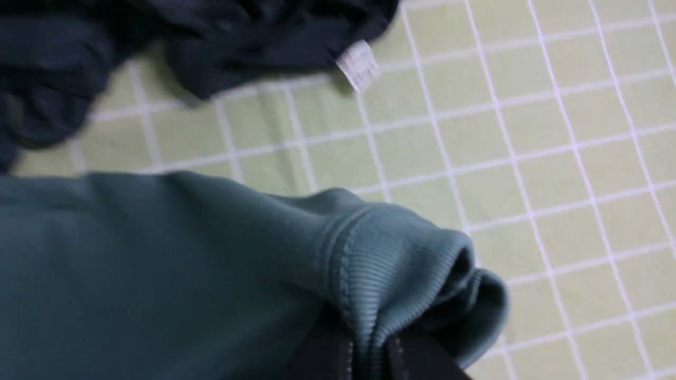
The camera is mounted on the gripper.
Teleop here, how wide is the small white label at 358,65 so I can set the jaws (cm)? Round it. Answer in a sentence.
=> The span of the small white label at 358,65 from edge to edge is 2 cm.
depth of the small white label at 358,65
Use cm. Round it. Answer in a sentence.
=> By my estimate, the small white label at 358,65 is 31 cm from the camera.
